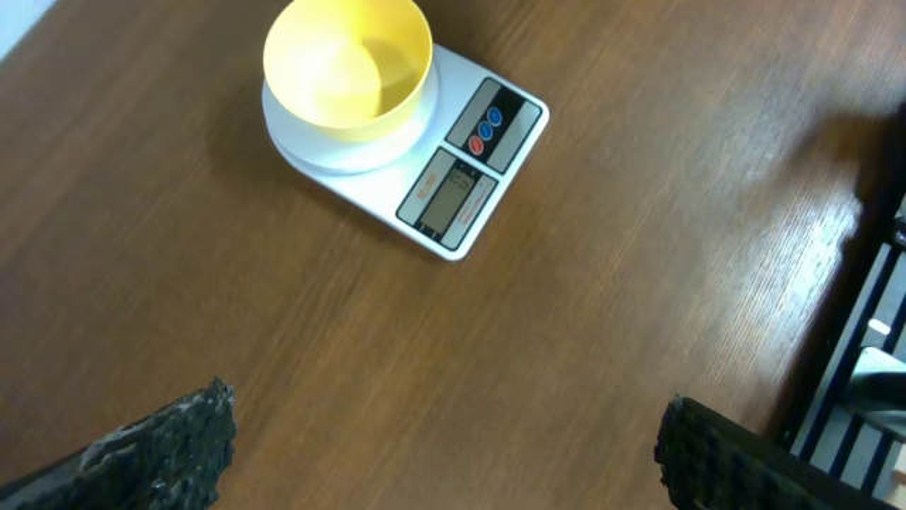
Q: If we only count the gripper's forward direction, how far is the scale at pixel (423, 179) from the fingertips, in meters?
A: ~0.279 m
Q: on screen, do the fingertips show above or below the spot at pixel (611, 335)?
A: below
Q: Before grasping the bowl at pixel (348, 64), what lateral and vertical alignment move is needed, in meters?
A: left: 0.083 m, up: 0.048 m
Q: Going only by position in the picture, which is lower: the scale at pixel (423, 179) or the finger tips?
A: the finger tips
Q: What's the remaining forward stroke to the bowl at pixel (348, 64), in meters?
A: ~0.324 m
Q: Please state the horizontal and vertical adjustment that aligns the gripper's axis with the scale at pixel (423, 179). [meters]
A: left: 0.023 m, down: 0.033 m
